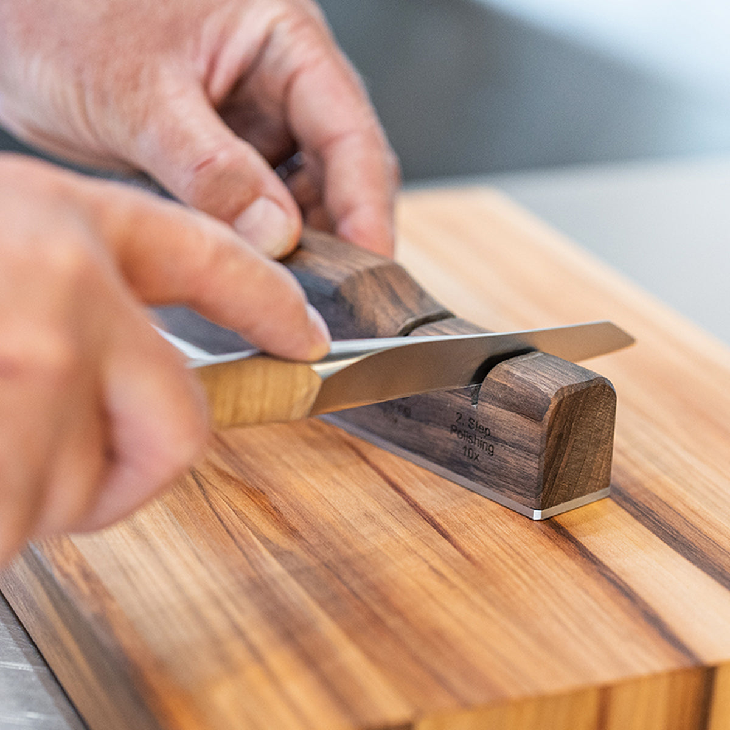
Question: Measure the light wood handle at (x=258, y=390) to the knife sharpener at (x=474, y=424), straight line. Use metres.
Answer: Roughly 0.089 metres

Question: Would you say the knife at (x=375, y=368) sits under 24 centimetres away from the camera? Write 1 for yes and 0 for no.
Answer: 0

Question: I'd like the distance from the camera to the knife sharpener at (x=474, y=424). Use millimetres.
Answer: Roughly 450 millimetres

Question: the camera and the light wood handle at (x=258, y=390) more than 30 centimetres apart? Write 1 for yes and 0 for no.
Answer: 1

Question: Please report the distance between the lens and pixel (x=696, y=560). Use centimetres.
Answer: Roughly 43.6 centimetres

